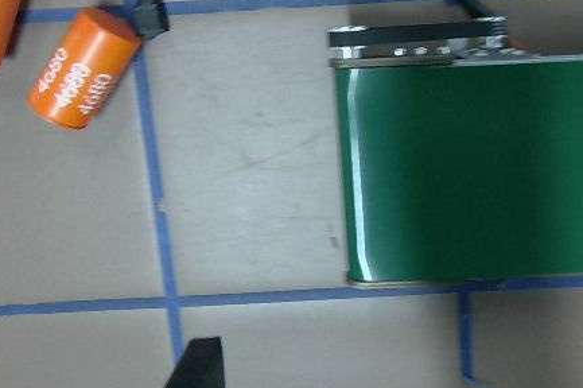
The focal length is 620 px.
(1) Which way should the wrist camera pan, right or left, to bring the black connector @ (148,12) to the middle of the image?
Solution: left
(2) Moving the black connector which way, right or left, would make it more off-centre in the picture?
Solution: left
